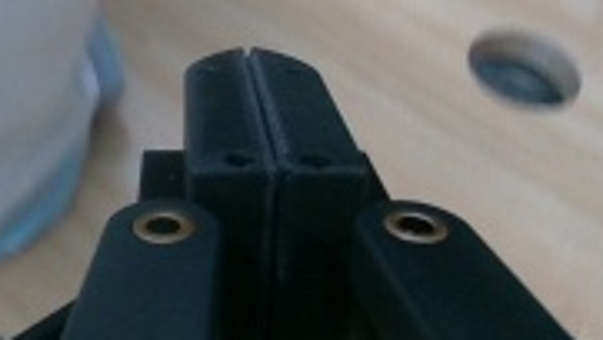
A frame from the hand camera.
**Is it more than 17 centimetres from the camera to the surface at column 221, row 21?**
Yes.

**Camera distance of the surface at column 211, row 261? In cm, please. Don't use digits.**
Seven centimetres.

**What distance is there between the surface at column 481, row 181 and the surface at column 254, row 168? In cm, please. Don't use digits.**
Twenty-four centimetres.

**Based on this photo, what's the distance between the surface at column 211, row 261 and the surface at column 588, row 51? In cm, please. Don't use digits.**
Thirty-three centimetres.

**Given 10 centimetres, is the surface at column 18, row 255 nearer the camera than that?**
No.

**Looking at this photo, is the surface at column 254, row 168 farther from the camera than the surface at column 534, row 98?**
No.

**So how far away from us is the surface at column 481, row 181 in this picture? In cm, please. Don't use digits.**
Thirty-one centimetres.

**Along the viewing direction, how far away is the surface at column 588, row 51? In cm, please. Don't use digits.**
Thirty-six centimetres.

